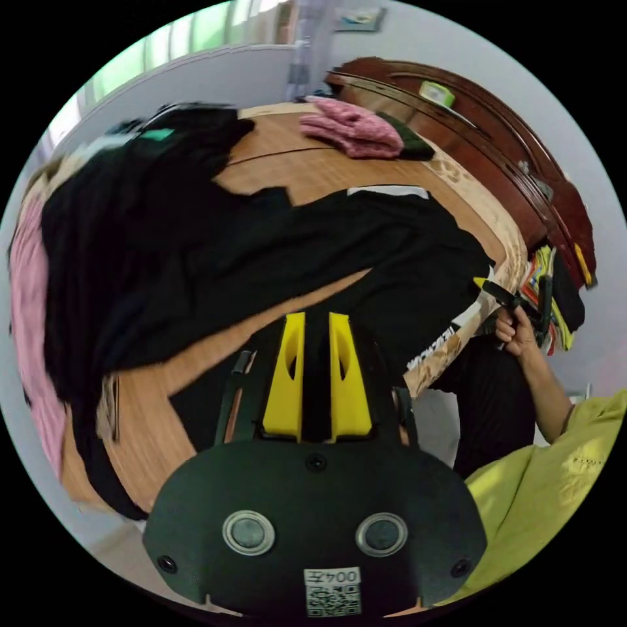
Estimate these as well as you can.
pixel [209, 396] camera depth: 331mm
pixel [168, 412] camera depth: 305mm
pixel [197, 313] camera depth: 355mm
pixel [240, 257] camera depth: 429mm
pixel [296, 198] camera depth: 545mm
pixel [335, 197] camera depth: 535mm
